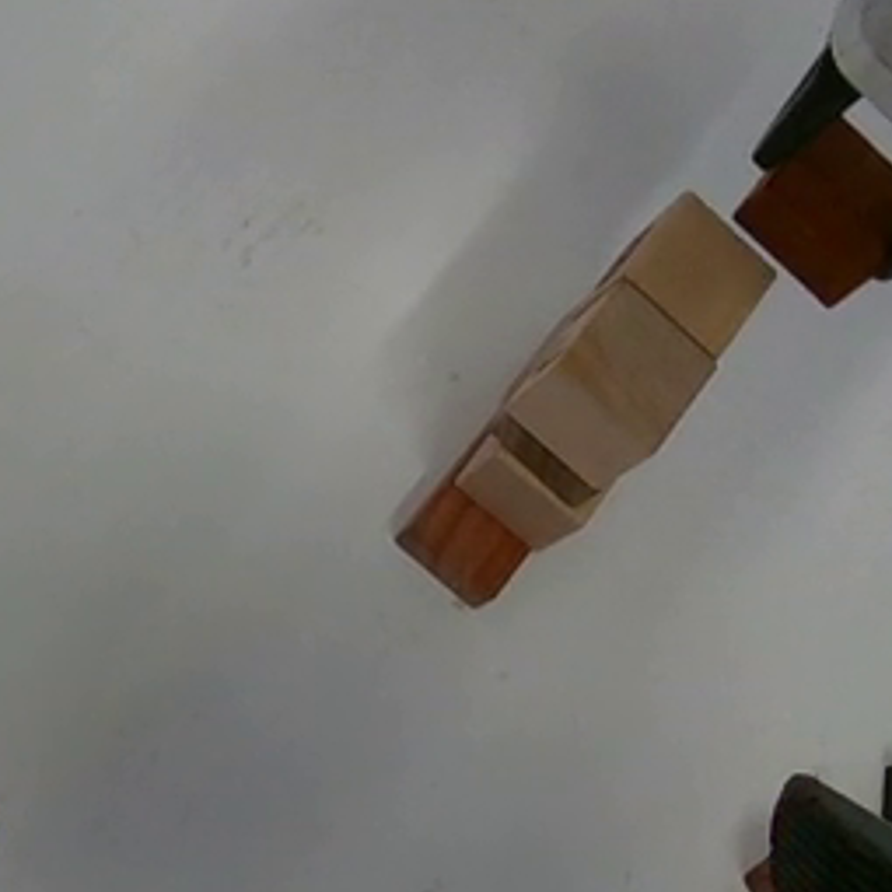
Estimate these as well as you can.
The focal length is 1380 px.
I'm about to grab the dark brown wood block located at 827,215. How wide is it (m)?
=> approximately 0.030 meters
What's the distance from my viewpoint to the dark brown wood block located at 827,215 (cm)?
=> approximately 28.5 centimeters
